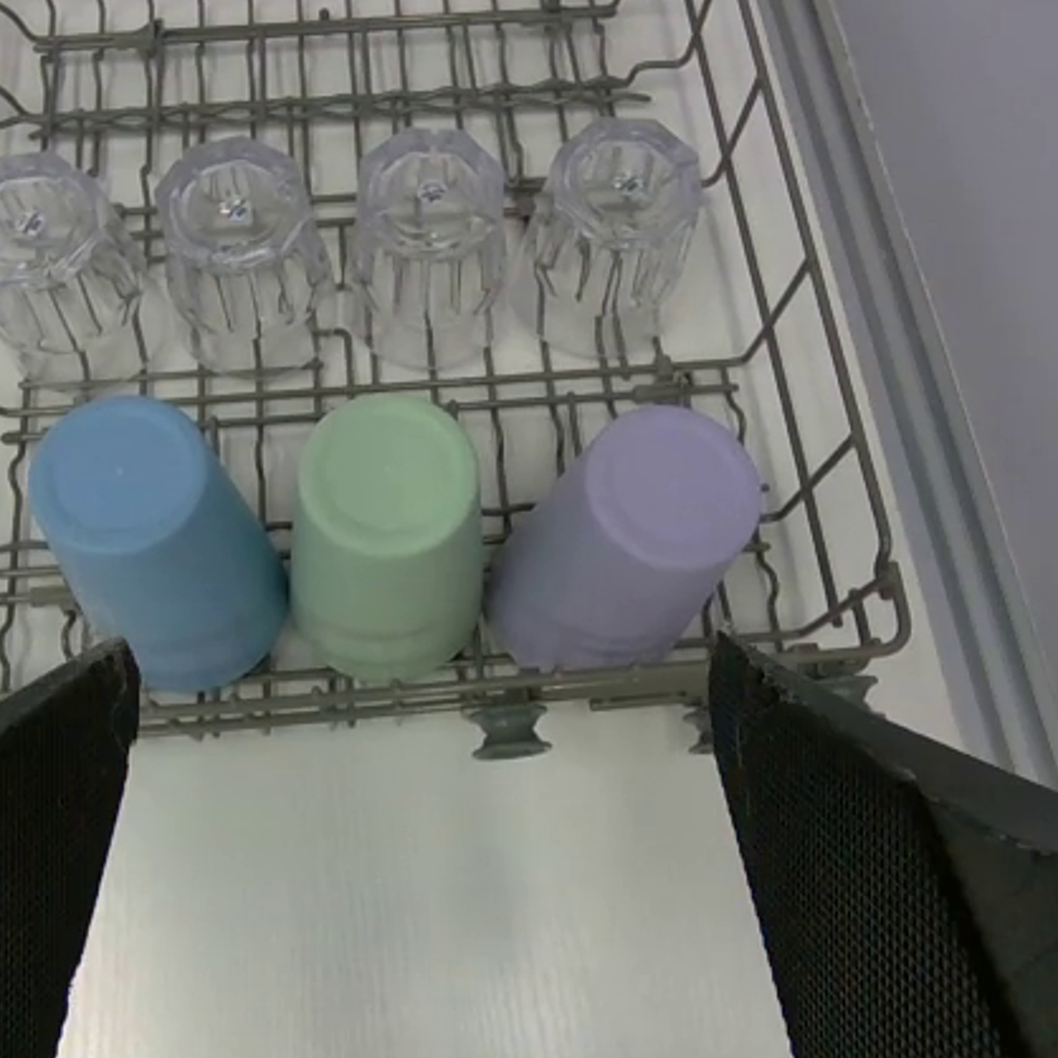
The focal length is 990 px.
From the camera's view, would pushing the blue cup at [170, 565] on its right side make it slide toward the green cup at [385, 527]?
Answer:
no
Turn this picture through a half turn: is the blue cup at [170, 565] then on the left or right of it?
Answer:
right
